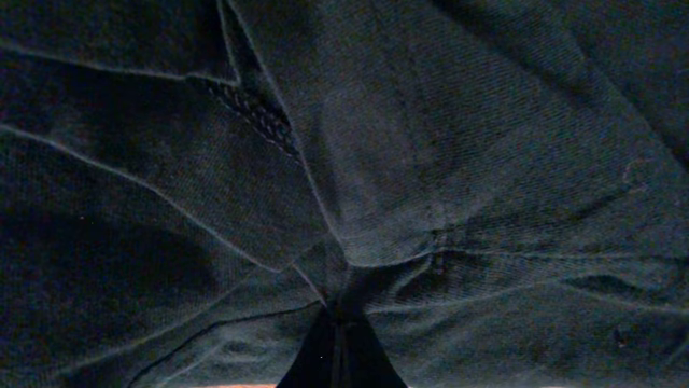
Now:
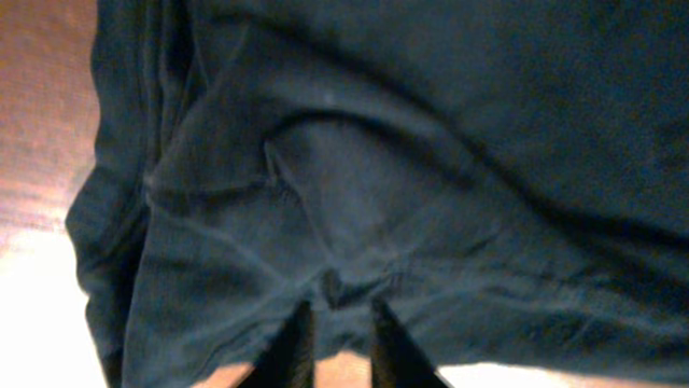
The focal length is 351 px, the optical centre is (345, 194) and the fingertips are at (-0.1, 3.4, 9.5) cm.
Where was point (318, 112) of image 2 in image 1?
out of view
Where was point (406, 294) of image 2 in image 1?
[455, 287]
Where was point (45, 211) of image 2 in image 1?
out of view
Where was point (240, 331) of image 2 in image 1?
[181, 341]
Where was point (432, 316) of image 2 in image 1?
[473, 319]
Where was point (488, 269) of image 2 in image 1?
[601, 249]
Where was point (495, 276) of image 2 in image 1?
[612, 259]
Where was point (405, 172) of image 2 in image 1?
[479, 72]
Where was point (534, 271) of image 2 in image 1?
[676, 252]
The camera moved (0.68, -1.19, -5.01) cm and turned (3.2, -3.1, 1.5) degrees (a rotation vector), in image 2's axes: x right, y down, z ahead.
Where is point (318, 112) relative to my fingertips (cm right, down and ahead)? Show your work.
In image 1: out of view, so can't triangulate
Depth by eye ≈ 11.1 cm
Right of the camera = (x − centre x) × depth / focal length = (318 − 345) × 11.1 / 351 = -0.9 cm
Down from the camera = (y − centre y) × depth / focal length = (112 − 194) × 11.1 / 351 = -2.6 cm
From the fingertips = (right, down, depth) − fingertips = (-0.9, -2.6, 11.1) − (-0.1, 3.4, 9.5) = (-0.8, -6.0, 1.6) cm
Is that point where the fingertips would close? no
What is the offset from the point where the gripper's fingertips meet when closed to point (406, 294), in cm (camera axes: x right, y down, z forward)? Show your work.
In image 1: (455, 287)
Lens distortion: small
With the camera's turn undone = (455, 287) rotated by (-3.2, 3.1, -1.5) degrees = (481, 307)
Disparity in x = 481 − 406 = 75 px
Pixels from centre = 481 − 345 = 136 px
Depth = (focal length × move right − pixels from centre × move ahead) / disparity = (351 × 0.68 − 136 × (-5.01)) / 75 = (238.68 − (-681.36)) / 75 = 920.04 / 75 = 12.3 cm
Right of the camera = (x − centre x) × depth / focal length = (406 − 345) × 12.3 / 351 = 2.1 cm
Down from the camera = (y − centre y) × depth / focal length = (294 − 194) × 12.3 / 351 = 3.5 cm
From the fingertips = (right, down, depth) − fingertips = (2.1, 3.5, 12.3) − (-0.1, 3.4, 9.5) = (2.2, 0.1, 2.8) cm
Is that point where the fingertips would close? no
